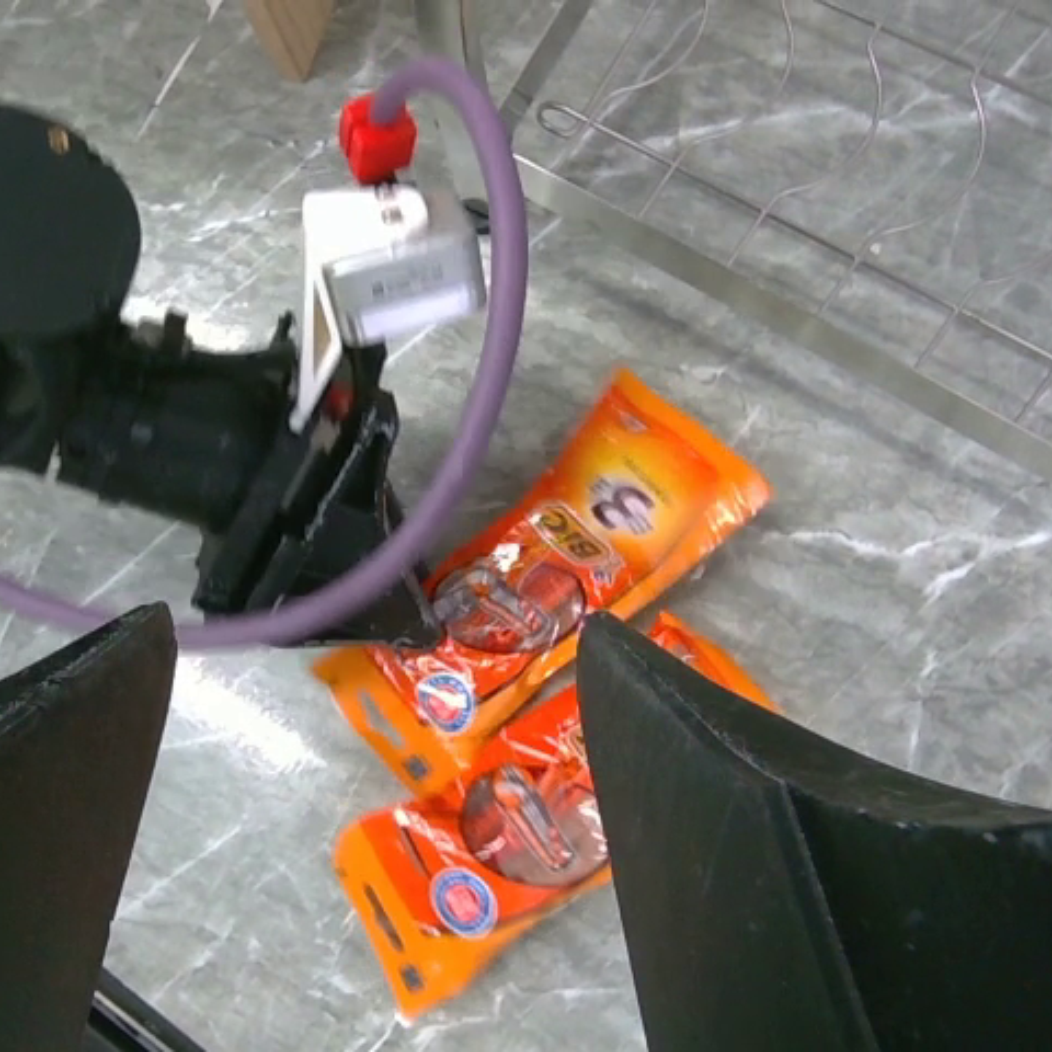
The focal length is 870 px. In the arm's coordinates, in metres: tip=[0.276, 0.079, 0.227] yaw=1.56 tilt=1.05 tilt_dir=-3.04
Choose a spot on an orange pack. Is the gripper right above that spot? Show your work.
Orange pack: at (450, 875)
Where the gripper would land: (493, 647)
Error right in the image ≈ -0.017 m
Error up in the image ≈ -0.085 m
Image right, in the arm's axes = (cos(yaw), sin(yaw)) = (cos(1.56), sin(1.56)) = (0.011, 1.000)
Image up, in the arm's axes = (-sin(yaw), cos(yaw)) = (-1.000, 0.011)
Move = error right × image right + error up × image up = -0.017 × (0.011, 1.000) + (-0.085) × (-1.000, 0.011) = (0.085, -0.018) m
New position = tip + move = (0.276, 0.079) + (0.085, -0.018) = (0.361, 0.061) m
Distance to move = √(0.085² + (-0.018)²) = 0.087 m
Lined up (within 0.02 m)? 0.087 ≥ 0.02, so no
